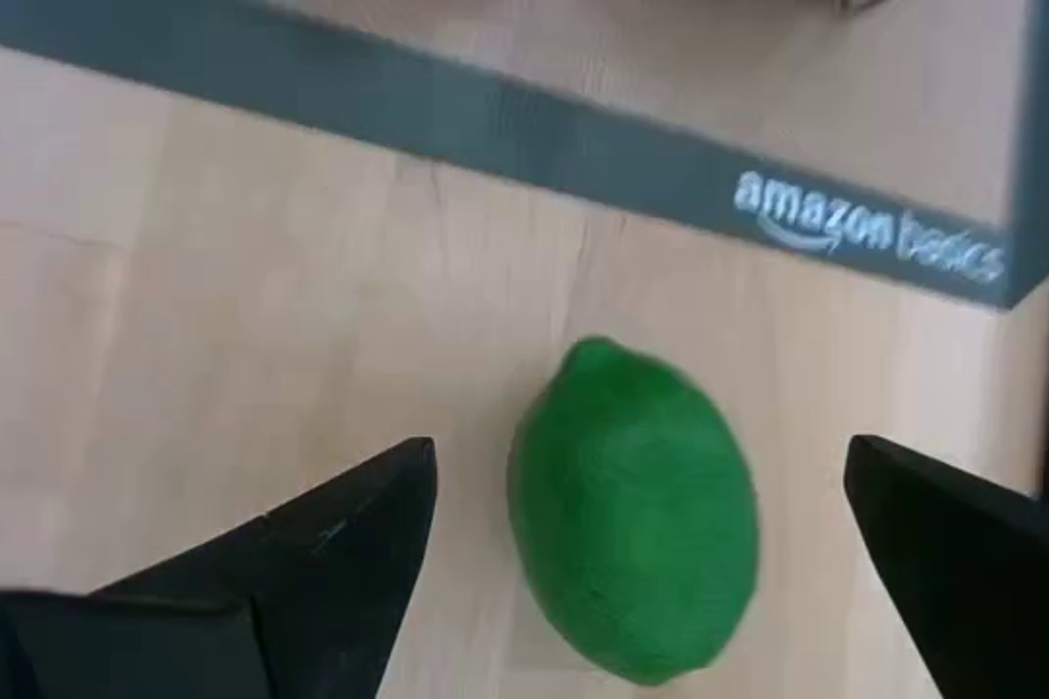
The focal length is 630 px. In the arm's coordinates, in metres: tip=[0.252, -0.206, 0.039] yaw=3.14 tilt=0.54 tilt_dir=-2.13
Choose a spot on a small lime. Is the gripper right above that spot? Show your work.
Small lime: at (634, 509)
Where the gripper would land: (637, 459)
Gap right in the picture ≈ -0.001 m
Gap up in the picture ≈ -0.008 m
Picture right, in the arm's axes = (cos(yaw), sin(yaw)) = (cos(3.14), sin(3.14)) = (-1.000, 0.002)
Picture up, in the arm's axes = (-sin(yaw), cos(yaw)) = (-0.002, -1.000)
Move = gap right · picture right + gap up · picture up = -0.001 · (-1.000, 0.002) + (-0.008) · (-0.002, -1.000) = (0.001, 0.008) m
New position = tip + move = (0.252, -0.206) + (0.001, 0.008) = (0.253, -0.198) m
Distance to move = √(0.001² + 0.008²) = 0.008 m
Lined up (within 0.02 m)? 0.008 < 0.02, so yes
